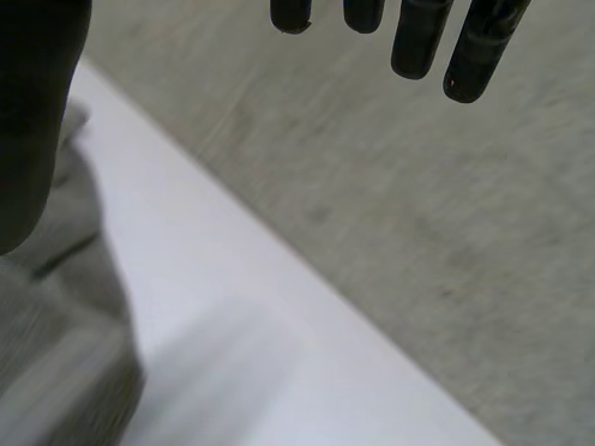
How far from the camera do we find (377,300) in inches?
27.06

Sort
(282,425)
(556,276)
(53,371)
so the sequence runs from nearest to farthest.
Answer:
(53,371)
(282,425)
(556,276)

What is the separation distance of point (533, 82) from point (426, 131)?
13.3cm

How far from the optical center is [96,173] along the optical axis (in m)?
0.548

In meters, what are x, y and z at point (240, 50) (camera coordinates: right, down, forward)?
(-0.084, -0.254, 0.680)

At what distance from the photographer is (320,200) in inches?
26.99

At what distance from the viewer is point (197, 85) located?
71.5cm

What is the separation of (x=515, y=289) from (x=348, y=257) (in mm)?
218

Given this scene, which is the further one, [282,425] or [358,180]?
[358,180]

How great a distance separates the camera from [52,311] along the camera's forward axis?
308 millimetres

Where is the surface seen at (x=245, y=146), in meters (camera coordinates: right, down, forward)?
(-0.079, -0.116, 0.709)

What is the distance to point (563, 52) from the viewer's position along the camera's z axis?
542 mm

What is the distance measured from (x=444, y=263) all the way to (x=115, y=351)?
454 mm

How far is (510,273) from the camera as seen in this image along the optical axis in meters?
0.616

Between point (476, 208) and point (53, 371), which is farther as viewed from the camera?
point (476, 208)

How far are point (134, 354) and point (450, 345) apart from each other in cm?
46.7

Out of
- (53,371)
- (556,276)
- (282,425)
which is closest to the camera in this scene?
(53,371)

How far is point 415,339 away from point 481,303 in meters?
0.104

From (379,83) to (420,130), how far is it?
0.268ft

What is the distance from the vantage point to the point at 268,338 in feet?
1.701

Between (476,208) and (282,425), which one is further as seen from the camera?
(476,208)

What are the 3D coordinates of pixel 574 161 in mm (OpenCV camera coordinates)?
(323, -73, 563)

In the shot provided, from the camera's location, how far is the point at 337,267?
698 mm
